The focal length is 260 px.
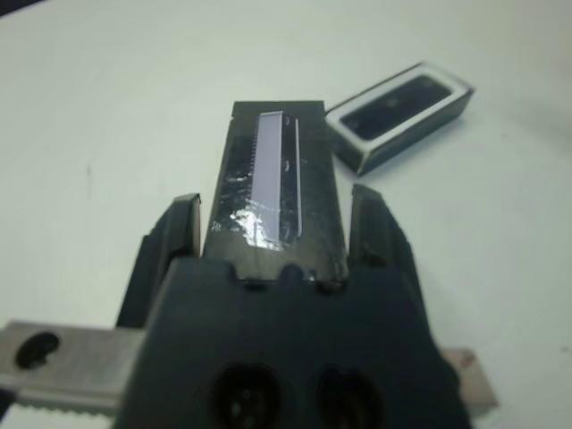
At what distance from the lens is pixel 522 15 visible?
0.276 metres

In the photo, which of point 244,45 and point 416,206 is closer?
point 416,206

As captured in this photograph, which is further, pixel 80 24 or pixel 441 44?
pixel 80 24

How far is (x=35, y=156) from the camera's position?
0.213 m

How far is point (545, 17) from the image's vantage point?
274 millimetres

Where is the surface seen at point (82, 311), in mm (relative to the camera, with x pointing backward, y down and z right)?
(-143, 52, -103)

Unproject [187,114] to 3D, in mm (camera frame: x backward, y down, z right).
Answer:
(-224, -86, -71)

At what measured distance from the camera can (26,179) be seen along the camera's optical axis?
0.657 ft

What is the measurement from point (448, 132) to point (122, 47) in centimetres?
34.1

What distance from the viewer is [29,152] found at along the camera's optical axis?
0.709ft

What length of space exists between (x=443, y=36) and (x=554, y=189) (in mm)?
190

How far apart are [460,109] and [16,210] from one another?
0.326 metres

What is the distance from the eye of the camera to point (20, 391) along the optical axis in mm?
46

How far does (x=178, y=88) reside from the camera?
9.69 inches

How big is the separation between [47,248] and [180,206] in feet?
0.445

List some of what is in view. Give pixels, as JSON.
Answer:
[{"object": "lid", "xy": [278, 179]}]

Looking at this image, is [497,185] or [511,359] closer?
[511,359]

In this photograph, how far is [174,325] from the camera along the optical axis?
4.6 cm
